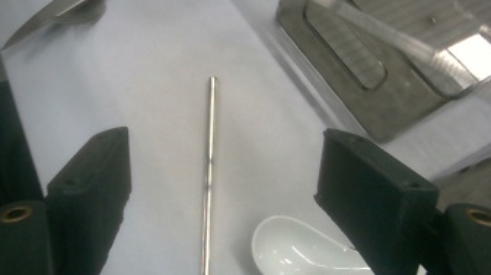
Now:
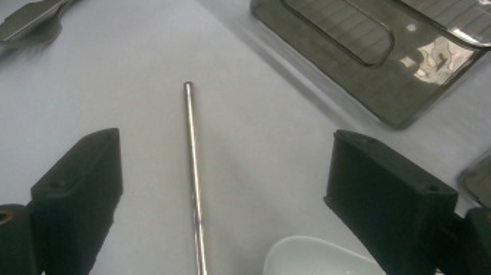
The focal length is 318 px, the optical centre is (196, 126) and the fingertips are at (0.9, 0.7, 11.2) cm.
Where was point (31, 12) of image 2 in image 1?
out of view
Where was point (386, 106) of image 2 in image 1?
[373, 123]
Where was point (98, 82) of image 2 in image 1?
[135, 64]
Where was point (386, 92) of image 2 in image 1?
[375, 112]
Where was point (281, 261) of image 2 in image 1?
[267, 233]
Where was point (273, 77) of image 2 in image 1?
[285, 82]
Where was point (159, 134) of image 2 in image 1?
[184, 119]
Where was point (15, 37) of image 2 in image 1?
[66, 13]
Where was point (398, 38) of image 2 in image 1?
[390, 72]
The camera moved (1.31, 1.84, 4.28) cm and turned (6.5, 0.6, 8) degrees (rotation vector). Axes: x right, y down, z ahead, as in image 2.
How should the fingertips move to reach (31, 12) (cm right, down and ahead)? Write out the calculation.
Match in image 1: out of view, so can't triangulate
Depth by eye ~ 26.5 cm
Right of the camera ~ -13.9 cm
Down from the camera ~ -9.6 cm
From the fingertips = (right, down, depth) - fingertips = (-13.9, -9.6, 26.5) - (0.9, 0.7, 11.2) = (-14.8, -10.3, 15.3) cm
Between the fingers? no
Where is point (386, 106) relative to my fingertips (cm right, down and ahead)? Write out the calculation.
Match in image 1: (373, 123)
Lens distortion: small
Corrected for the turn = (373, 123) rotated by (-6.5, -0.6, -8) degrees = (369, 135)
Shift in y = 135 - 106 = 29 px
Pixels from centre = 135 - 126 = 9 px
Depth = (focal length * move down - pixels from centre * move ahead) / shift = (318 * 1.84 - 9 * 4.28) / 29 = (585.12 - 38.52) / 29 = 546.6 / 29 = 18.8 cm
Right of the camera ~ 11.4 cm
Down from the camera ~ -1.2 cm
From the fingertips = (right, down, depth) - fingertips = (11.4, -1.2, 18.8) - (0.9, 0.7, 11.2) = (10.5, -1.9, 7.6) cm
Between the fingers? no
